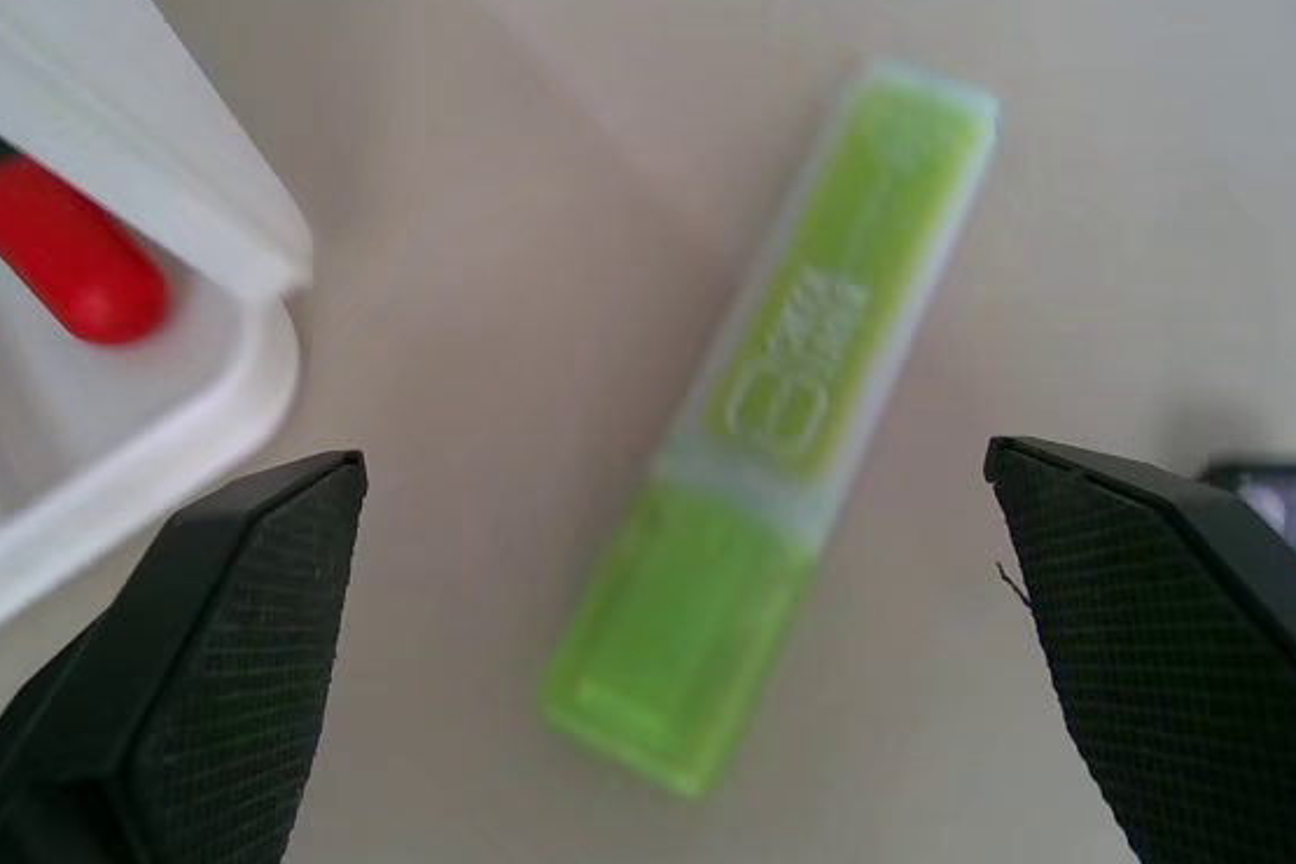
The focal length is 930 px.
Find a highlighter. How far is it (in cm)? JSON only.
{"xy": [774, 444], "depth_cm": 14.9}
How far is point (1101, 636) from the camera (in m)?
0.081
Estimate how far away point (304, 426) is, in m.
0.171
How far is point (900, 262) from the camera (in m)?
0.159
